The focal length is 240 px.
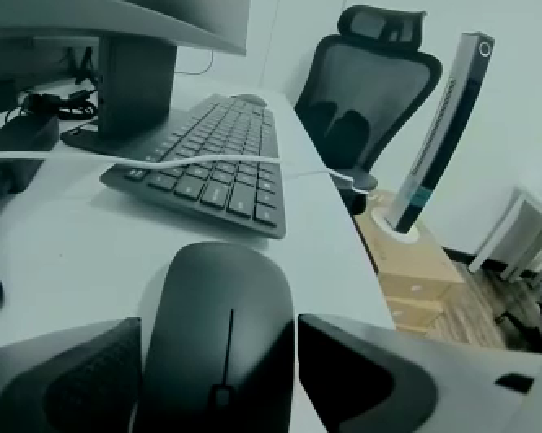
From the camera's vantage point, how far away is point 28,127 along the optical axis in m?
0.16

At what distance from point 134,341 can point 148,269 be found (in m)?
0.05

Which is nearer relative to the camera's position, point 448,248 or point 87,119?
point 87,119

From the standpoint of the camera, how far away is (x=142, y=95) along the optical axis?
25.4 cm

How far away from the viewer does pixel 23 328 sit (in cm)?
7.4

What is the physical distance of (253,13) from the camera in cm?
93.4

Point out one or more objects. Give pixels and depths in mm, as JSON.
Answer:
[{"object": "black computer mouse", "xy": [217, 363], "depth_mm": 98}, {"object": "keyboard", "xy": [214, 161], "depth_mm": 210}, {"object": "white tabletop", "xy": [59, 272], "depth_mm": 104}]

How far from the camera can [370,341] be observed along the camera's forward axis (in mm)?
86

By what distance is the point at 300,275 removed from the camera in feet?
0.56

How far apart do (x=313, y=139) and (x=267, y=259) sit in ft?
2.98

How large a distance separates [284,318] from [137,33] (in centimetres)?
16.5

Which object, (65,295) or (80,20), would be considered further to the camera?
(65,295)

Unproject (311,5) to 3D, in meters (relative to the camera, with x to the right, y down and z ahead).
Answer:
(0.228, -0.961, 0.926)

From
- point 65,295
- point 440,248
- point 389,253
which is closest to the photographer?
point 65,295

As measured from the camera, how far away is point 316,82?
942 mm

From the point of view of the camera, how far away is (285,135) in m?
0.44

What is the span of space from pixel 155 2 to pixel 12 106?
0.39 m

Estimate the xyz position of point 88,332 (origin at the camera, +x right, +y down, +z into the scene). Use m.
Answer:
(-0.069, 0.048, 0.075)
